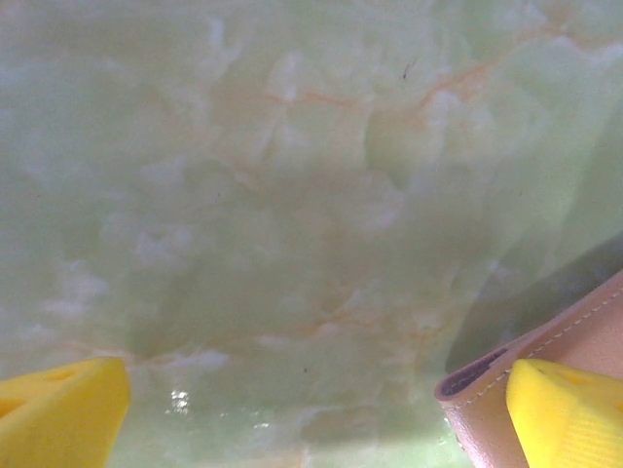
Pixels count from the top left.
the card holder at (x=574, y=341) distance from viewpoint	94 millimeters.
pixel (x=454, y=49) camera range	98 millimeters.
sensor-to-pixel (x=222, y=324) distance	99 millimeters.
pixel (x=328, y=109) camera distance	96 millimeters.
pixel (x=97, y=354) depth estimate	97 millimeters.
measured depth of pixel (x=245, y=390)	101 millimeters.
